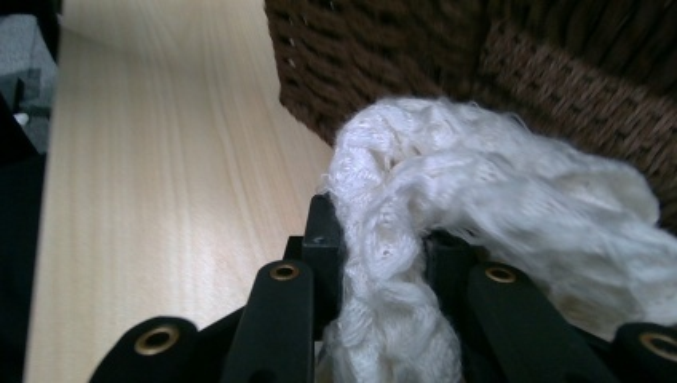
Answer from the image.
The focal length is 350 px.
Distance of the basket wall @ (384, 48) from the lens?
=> Somewhere near 10.8 centimetres.
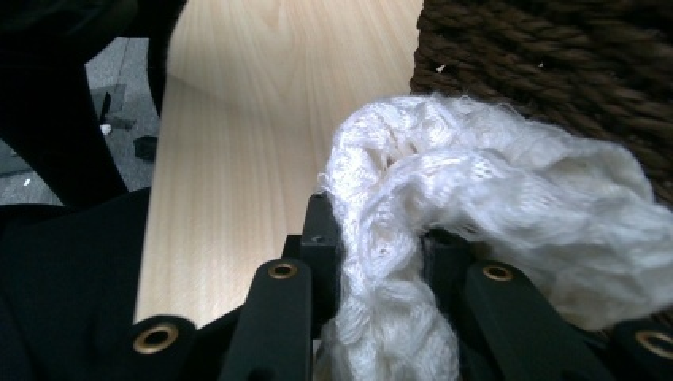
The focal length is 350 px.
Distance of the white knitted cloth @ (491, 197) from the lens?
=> Somewhere near 6.9 centimetres.
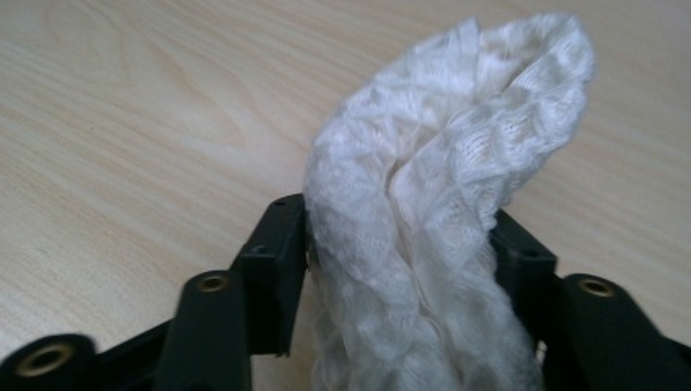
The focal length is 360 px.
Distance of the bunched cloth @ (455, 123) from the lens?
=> Somewhere near 9.2 centimetres.
